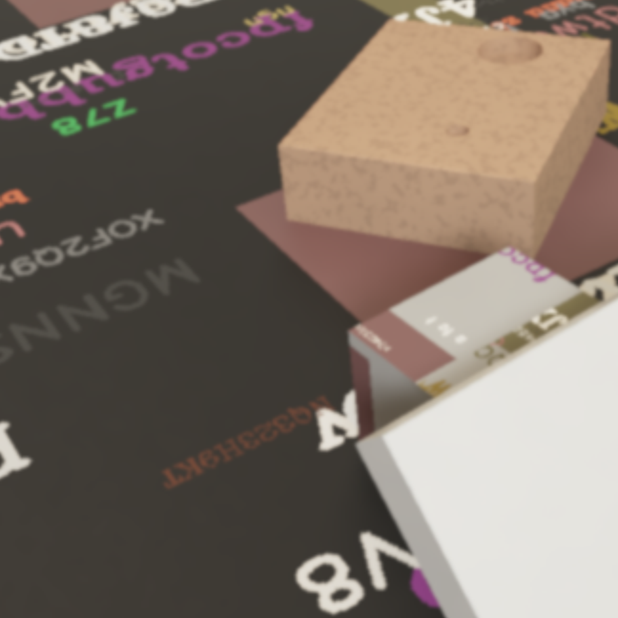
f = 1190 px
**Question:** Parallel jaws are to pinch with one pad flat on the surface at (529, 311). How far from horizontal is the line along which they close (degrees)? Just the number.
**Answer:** 90

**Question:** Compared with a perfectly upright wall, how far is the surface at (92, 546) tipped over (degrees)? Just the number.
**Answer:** 90

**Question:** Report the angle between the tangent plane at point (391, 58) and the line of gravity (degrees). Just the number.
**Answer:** 90

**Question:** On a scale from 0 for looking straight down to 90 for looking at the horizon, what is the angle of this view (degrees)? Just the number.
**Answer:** 53

